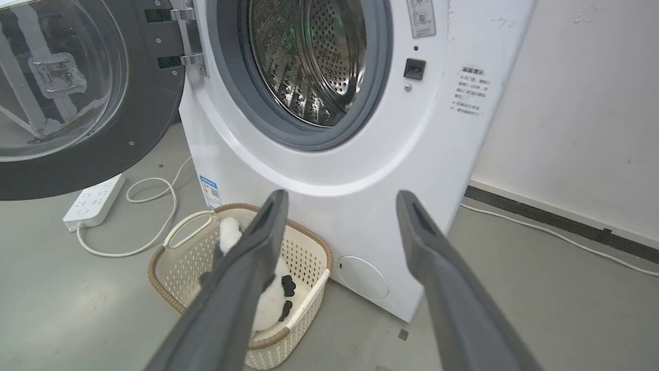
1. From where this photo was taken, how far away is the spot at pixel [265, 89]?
About 21.5in.
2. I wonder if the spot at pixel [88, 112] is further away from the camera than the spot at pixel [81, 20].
Yes.
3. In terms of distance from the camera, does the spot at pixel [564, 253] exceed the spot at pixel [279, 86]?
Yes.
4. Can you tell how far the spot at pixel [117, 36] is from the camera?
About 15.9in.
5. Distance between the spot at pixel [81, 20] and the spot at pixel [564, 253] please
About 44.5in.
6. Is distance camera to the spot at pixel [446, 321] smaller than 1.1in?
No.
